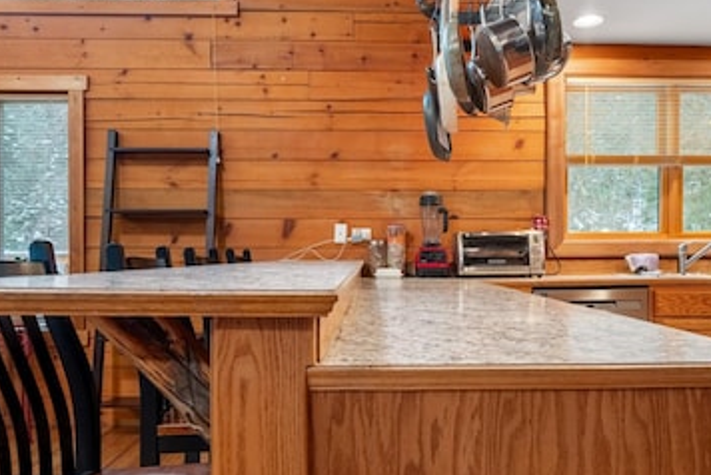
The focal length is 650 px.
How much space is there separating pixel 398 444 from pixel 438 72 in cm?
149

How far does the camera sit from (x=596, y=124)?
3882 millimetres

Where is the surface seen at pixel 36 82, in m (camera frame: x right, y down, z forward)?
(-1.78, -0.87, 3.77)

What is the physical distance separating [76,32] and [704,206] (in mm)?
3851

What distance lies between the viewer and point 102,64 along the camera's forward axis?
3.80 m

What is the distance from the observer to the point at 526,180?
12.4 feet

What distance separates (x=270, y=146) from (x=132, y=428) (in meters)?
1.77

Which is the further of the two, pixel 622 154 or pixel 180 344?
pixel 622 154

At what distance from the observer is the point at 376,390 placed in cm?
84

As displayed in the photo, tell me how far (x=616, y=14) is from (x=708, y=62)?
867 millimetres

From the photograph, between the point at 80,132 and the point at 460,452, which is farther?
the point at 80,132

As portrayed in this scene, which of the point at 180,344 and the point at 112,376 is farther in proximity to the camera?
the point at 112,376

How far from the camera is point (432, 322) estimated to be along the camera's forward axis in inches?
51.5

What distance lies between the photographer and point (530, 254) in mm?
3467

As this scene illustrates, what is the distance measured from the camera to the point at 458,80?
195 cm

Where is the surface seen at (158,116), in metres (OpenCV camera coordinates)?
(-1.12, -0.69, 3.81)

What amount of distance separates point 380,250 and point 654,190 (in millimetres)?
1756

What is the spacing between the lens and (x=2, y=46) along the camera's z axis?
150 inches

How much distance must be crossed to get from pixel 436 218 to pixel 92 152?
1992mm

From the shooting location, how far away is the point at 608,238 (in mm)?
3849

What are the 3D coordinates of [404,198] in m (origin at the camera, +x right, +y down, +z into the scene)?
(0.29, -0.22, 3.78)
